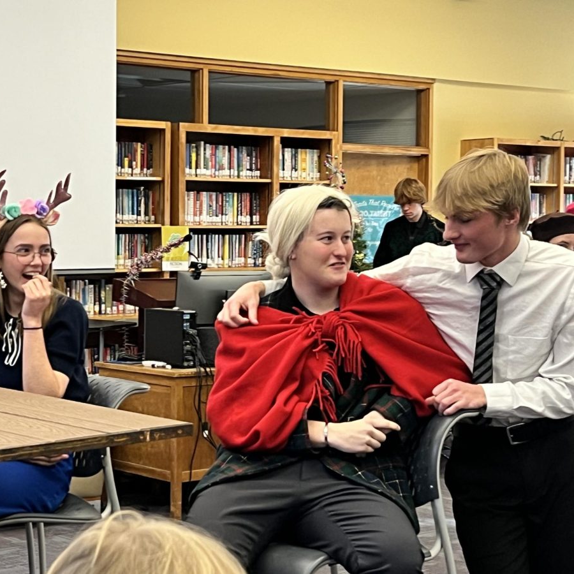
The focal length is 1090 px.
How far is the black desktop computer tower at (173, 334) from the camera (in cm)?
482.4
